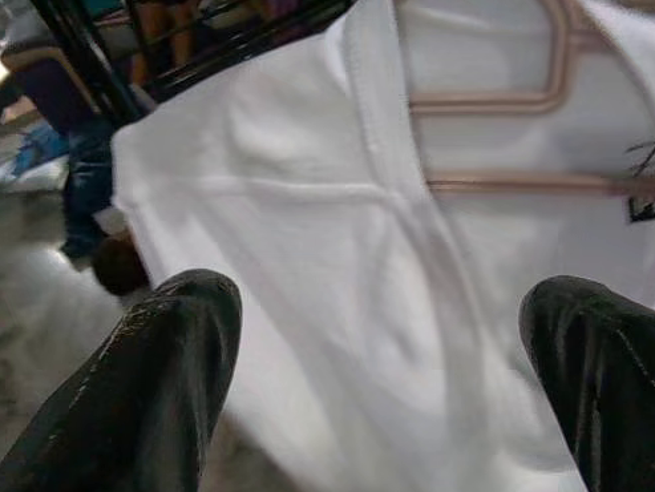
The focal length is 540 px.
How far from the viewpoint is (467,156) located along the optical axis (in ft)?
0.747

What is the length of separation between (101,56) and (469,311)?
73.3 cm

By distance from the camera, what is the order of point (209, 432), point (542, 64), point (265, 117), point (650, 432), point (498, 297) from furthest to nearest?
1. point (498, 297)
2. point (265, 117)
3. point (542, 64)
4. point (209, 432)
5. point (650, 432)

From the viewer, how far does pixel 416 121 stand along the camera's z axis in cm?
22.2

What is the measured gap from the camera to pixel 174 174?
27.4cm

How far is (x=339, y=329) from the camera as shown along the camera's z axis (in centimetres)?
29.4

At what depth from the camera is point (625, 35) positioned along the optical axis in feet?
0.586

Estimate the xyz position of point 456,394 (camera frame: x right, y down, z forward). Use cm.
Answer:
(7.4, 8.5, 30.1)

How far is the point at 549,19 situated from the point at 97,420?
0.619 feet

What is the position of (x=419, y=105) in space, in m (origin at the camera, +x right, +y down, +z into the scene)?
(0.037, -0.057, 0.217)

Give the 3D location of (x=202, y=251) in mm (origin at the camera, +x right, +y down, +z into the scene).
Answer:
(-70, 4, 303)

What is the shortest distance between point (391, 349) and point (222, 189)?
122mm

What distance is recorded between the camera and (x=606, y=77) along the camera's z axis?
189mm

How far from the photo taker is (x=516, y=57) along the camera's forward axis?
7.76 inches

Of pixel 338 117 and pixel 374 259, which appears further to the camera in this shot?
pixel 374 259

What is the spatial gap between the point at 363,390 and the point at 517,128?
17.6 cm

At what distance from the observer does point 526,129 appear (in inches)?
8.38

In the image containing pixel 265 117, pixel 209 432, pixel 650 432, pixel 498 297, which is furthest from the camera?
pixel 498 297

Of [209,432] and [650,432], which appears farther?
[209,432]

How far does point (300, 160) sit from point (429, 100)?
61 mm

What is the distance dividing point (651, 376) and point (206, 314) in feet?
0.210

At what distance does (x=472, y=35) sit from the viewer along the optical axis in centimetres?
19.7
